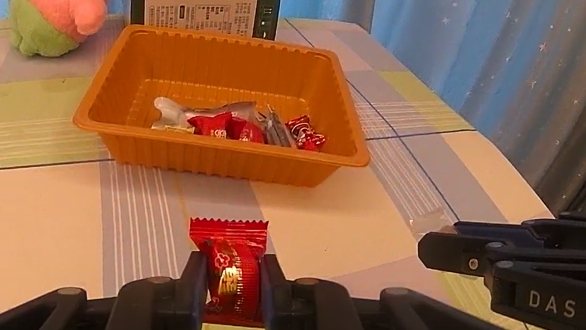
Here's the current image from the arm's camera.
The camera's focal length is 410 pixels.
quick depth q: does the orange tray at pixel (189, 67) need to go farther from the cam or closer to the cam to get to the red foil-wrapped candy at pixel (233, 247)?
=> closer
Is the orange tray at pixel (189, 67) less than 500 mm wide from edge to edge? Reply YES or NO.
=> YES.
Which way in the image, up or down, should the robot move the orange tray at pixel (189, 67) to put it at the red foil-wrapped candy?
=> down
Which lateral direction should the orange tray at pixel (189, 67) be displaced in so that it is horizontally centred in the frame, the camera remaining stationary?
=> right
